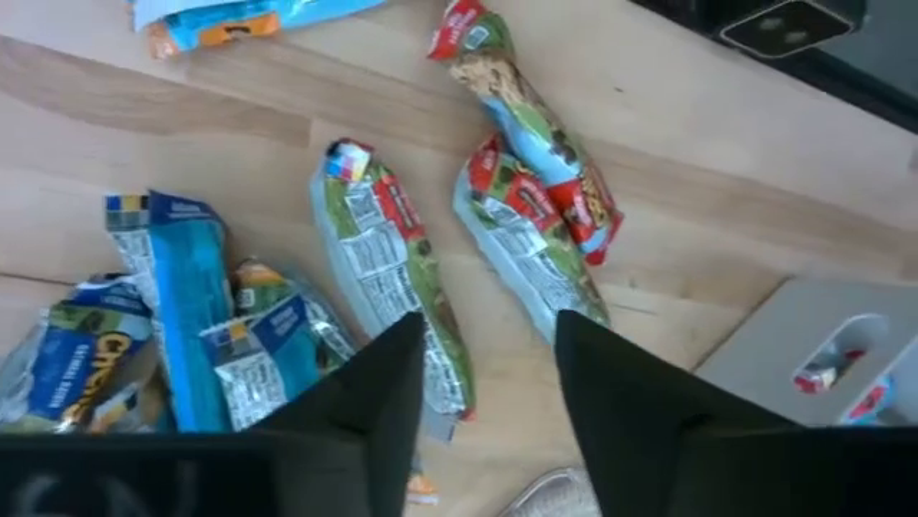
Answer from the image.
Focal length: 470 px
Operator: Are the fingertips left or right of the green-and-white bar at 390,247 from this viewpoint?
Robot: right
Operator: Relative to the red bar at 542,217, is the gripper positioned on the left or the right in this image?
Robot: left
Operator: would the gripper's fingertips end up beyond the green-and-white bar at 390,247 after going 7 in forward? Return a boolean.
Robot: true
